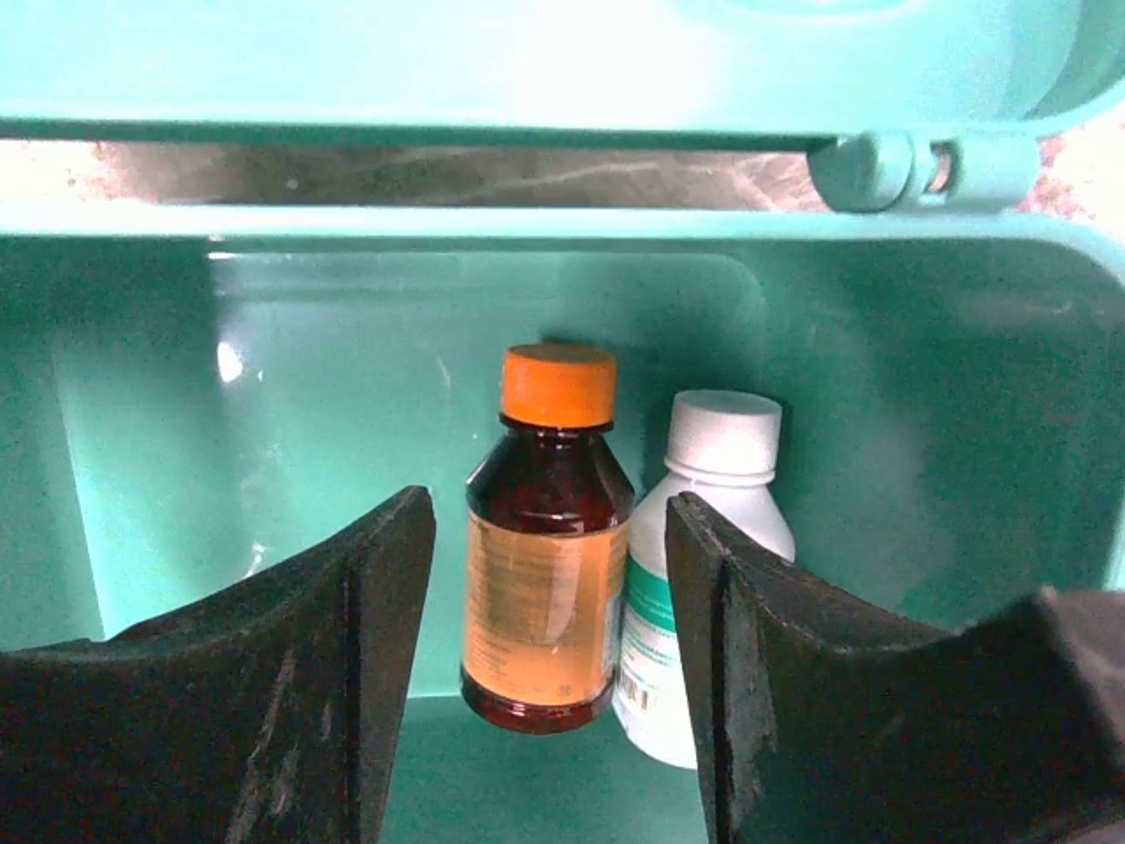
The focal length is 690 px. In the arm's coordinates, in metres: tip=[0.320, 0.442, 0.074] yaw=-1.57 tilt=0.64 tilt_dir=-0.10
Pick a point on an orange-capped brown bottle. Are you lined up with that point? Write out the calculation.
Orange-capped brown bottle: pixel (549, 493)
Spot straight below the gripper: (556, 466)
Offset right in the picture ≈ -0.002 m
Offset up in the picture ≈ -0.006 m
Picture right, in the arm's axes = (cos(yaw), sin(yaw)) = (cos(-1.57), sin(-1.57)) = (0.001, -1.000)
Picture up, in the arm's axes = (-sin(yaw), cos(yaw)) = (1.000, 0.001)
Move = offset right × picture right + offset up × picture up = -0.002 × (0.001, -1.000) + (-0.006) × (1.000, 0.001) = (-0.006, 0.002) m
Goal = tip + move = (0.320, 0.442) + (-0.006, 0.002) = (0.314, 0.444) m
Distance to move = √((-0.006)² + 0.002²) = 0.006 m
Lined up (within 0.02 m)? 0.006 < 0.02, so yes
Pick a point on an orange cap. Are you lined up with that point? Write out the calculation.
Orange cap: pixel (559, 385)
Spot straight below the gripper: (556, 466)
Offset right in the picture ≈ 0.001 m
Offset up in the picture ≈ 0.020 m
Picture right, in the arm's axes = (cos(yaw), sin(yaw)) = (cos(-1.57), sin(-1.57)) = (0.001, -1.000)
Picture up, in the arm's axes = (-sin(yaw), cos(yaw)) = (1.000, 0.001)
Move = offset right × picture right + offset up × picture up = 0.001 × (0.001, -1.000) + 0.020 × (1.000, 0.001) = (0.020, -0.001) m
Goal = tip + move = (0.320, 0.442) + (0.020, -0.001) = (0.340, 0.441) m
Distance to move = √(0.020² + (-0.001)²) = 0.02002 m
Lined up (within 0.02 m)? 0.02002 ≥ 0.02, so no
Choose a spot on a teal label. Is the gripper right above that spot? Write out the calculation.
Teal label: pixel (645, 589)
Spot straight below the gripper: (556, 466)
Offset right in the picture ≈ 0.024 m
Offset up in the picture ≈ -0.036 m
Picture right, in the arm's axes = (cos(yaw), sin(yaw)) = (cos(-1.57), sin(-1.57)) = (0.001, -1.000)
Picture up, in the arm's axes = (-sin(yaw), cos(yaw)) = (1.000, 0.001)
Move = offset right × picture right + offset up × picture up = 0.024 × (0.001, -1.000) + (-0.036) × (1.000, 0.001) = (-0.036, -0.024) m
Goal = tip + move = (0.320, 0.442) + (-0.036, -0.024) = (0.284, 0.418) m
Distance to move = √((-0.036)² + (-0.024)²) = 0.043 m
Lined up (within 0.02 m)? 0.043 ≥ 0.02, so no
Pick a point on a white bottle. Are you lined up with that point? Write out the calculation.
White bottle: pixel (721, 458)
Spot straight below the gripper: (556, 466)
Offset right in the picture ≈ 0.042 m
Offset up in the picture ≈ 0.000 m
Picture right, in the arm's axes = (cos(yaw), sin(yaw)) = (cos(-1.57), sin(-1.57)) = (0.001, -1.000)
Picture up, in the arm's axes = (-sin(yaw), cos(yaw)) = (1.000, 0.001)
Move = offset right × picture right + offset up × picture up = 0.042 × (0.001, -1.000) + 0.000 × (1.000, 0.001) = (0.000, -0.042) m
Goal = tip + move = (0.320, 0.442) + (0.000, -0.042) = (0.320, 0.400) m
Distance to move = √(0.000² + (-0.042)²) = 0.042 m
Lined up (within 0.02 m)? 0.042 ≥ 0.02, so no
